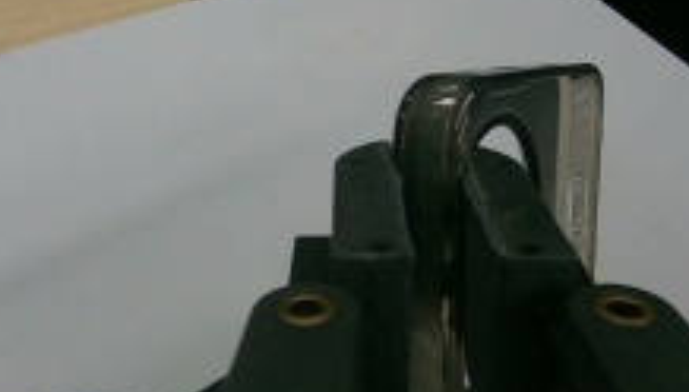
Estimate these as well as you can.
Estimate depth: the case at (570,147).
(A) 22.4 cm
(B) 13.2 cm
(B)
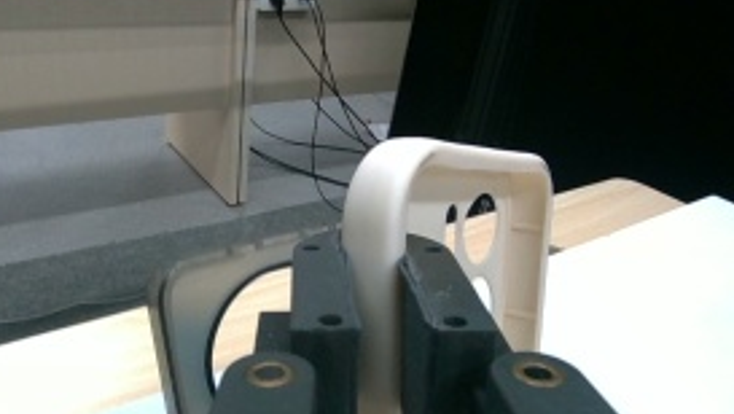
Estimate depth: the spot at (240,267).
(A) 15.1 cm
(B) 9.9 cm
(A)
